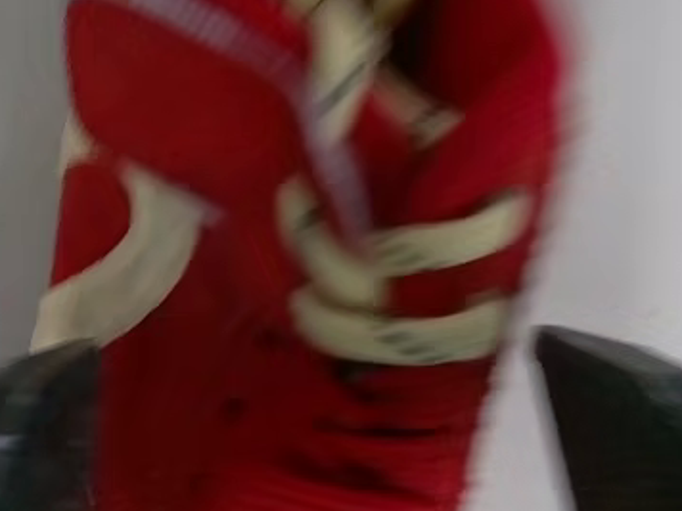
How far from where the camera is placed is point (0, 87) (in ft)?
0.37

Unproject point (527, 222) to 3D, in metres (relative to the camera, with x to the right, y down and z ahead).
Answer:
(0.022, -0.004, 0.096)

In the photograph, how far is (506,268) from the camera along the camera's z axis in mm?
95

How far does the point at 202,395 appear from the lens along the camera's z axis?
95 mm

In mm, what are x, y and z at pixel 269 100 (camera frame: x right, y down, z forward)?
(-9, -18, 89)

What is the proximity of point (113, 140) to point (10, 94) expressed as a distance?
30mm

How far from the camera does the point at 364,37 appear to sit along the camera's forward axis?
0.10 m

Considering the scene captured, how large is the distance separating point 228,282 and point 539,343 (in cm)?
4.1

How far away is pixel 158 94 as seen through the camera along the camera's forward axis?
92 mm

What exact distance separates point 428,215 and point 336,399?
0.084 feet

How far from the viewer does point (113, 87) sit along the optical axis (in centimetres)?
9.3

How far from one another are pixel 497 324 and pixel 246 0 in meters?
0.05

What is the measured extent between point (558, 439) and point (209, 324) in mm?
46

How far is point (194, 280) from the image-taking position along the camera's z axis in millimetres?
98

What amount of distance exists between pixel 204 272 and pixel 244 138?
18 mm

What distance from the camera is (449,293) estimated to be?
9.3cm

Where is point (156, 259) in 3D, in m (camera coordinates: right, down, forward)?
(-0.025, 0.001, 0.099)

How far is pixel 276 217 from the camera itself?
0.306 ft
